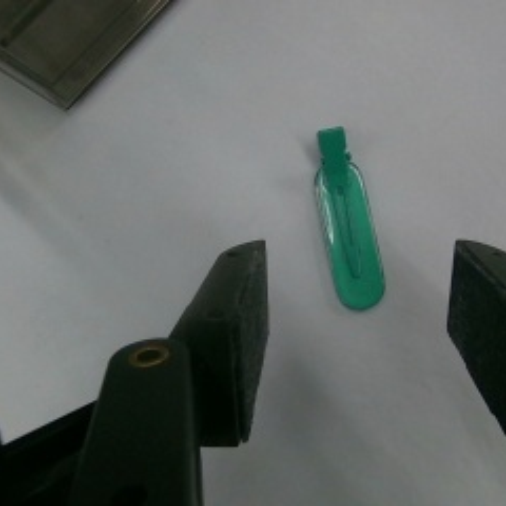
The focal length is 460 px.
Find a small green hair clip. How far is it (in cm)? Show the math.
Location: (348, 235)
Endpoints: (326, 128), (365, 308)
Span in the image = sqrt((365 - 326)^2 + (308 - 128)^2) = 184 px
True span: about 5.3 cm
Distance from the camera = focal length * true span / span in the image = 460 * 5.3 / 184 = 13.2 cm
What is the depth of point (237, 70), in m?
0.143
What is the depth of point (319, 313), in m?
0.139
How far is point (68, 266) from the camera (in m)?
0.142
